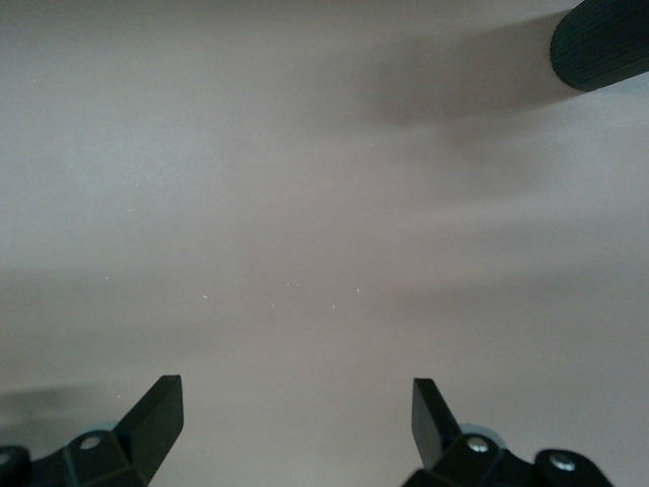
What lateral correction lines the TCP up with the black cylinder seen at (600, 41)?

About 270 millimeters to the right, I think.

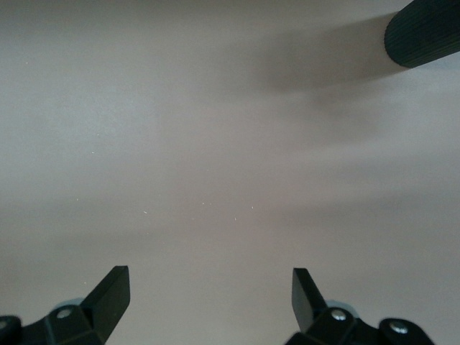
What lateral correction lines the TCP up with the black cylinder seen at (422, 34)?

About 267 millimeters to the right, I think.

